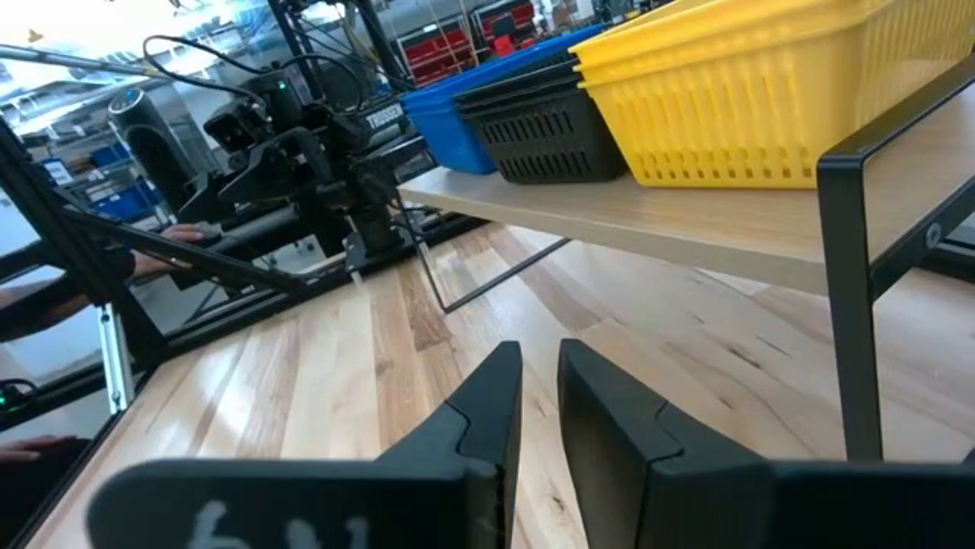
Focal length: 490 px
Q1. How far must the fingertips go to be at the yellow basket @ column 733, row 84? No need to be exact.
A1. about 5 in

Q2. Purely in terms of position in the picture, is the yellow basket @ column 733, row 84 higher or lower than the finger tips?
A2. higher

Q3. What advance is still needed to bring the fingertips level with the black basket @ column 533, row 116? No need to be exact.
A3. about 8 in

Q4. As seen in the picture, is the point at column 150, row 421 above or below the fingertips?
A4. below

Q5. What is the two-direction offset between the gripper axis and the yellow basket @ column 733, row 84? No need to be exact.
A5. right by 3 in, up by 2 in

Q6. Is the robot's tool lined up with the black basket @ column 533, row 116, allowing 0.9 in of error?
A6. no

